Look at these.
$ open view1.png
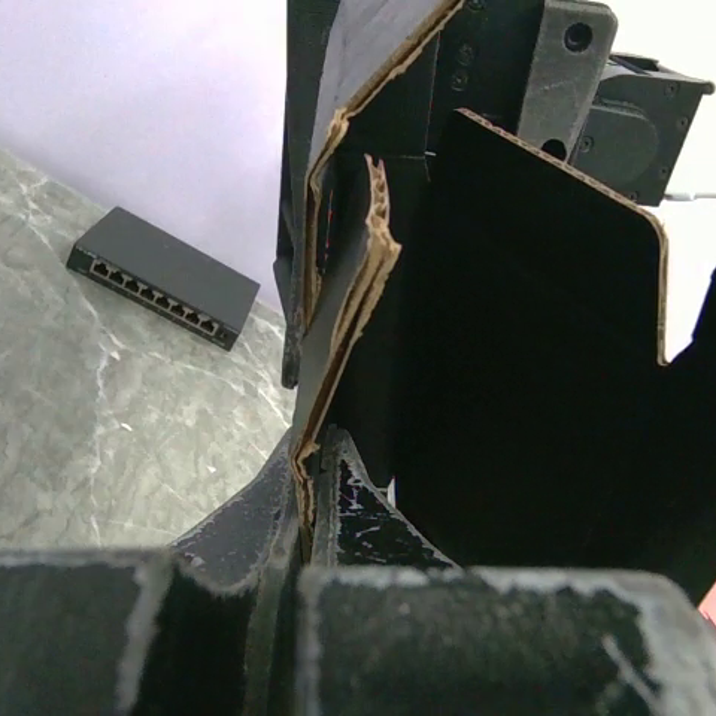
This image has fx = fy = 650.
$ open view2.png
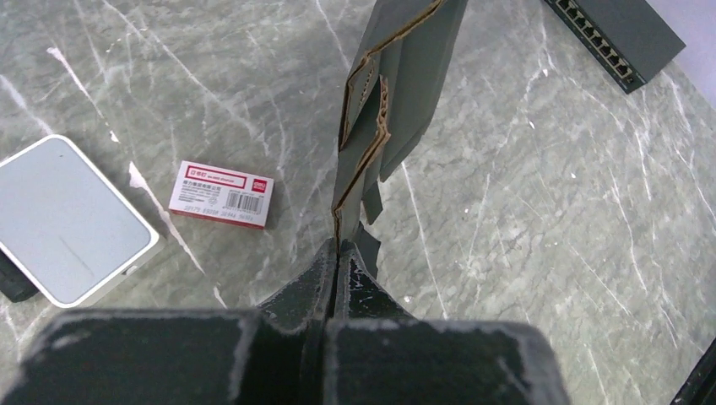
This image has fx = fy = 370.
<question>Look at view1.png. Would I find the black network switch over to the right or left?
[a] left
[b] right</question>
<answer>a</answer>
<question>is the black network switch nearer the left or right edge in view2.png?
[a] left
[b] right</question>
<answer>b</answer>
